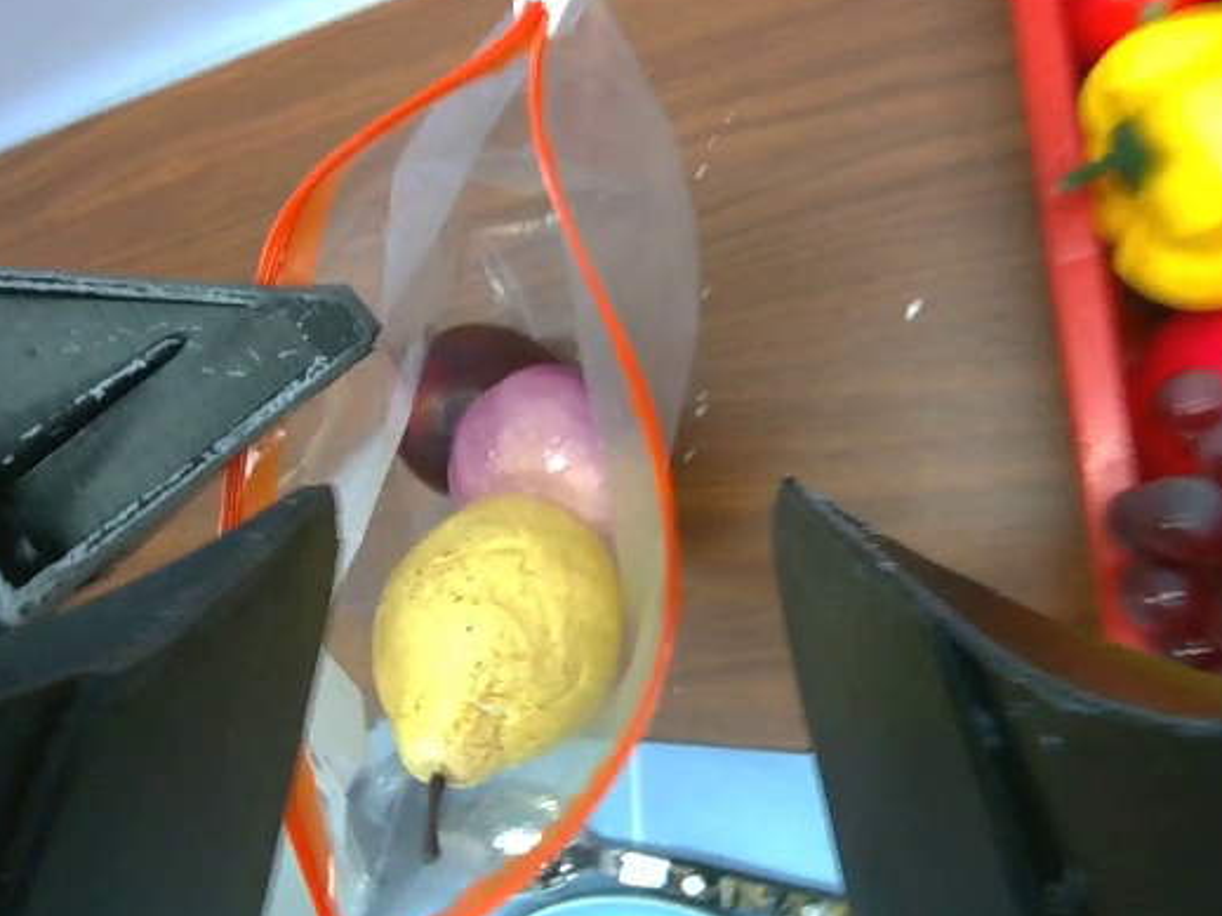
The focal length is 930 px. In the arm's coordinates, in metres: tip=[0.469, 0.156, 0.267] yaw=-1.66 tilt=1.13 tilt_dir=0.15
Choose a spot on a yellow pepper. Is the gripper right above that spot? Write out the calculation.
Yellow pepper: at (1187, 102)
Where the gripper would land: (838, 551)
Error right in the image ~ 0.115 m
Error up in the image ~ 0.108 m
Image right, in the arm's axes = (cos(yaw), sin(yaw)) = (cos(-1.66), sin(-1.66)) = (-0.089, -0.996)
Image up, in the arm's axes = (-sin(yaw), cos(yaw)) = (0.996, -0.089)
Move = error right * image right + error up * image up = 0.115 * (-0.089, -0.996) + 0.108 * (0.996, -0.089) = (0.097, -0.124) m
Target = tip + move = (0.469, 0.156) + (0.097, -0.124) = (0.566, 0.032) m
Length of the move = sqrt(0.097**2 + (-0.124)**2) = 0.157 m
Lined up (within 0.02 m)? 0.157 >= 0.02, so no
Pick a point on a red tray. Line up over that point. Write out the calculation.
Red tray: at (1093, 321)
Where the gripper would land: (838, 551)
Error right in the image ~ 0.091 m
Error up in the image ~ 0.062 m
Image right, in the arm's axes = (cos(yaw), sin(yaw)) = (cos(-1.66), sin(-1.66)) = (-0.089, -0.996)
Image up, in the arm's axes = (-sin(yaw), cos(yaw)) = (0.996, -0.089)
Move = error right * image right + error up * image up = 0.091 * (-0.089, -0.996) + 0.062 * (0.996, -0.089) = (0.054, -0.096) m
Target = tip + move = (0.469, 0.156) + (0.054, -0.096) = (0.523, 0.060) m
Length of the move = sqrt(0.054**2 + (-0.096)**2) = 0.110 m
Already lined up (within 0.02 m)? 0.110 >= 0.02, so no
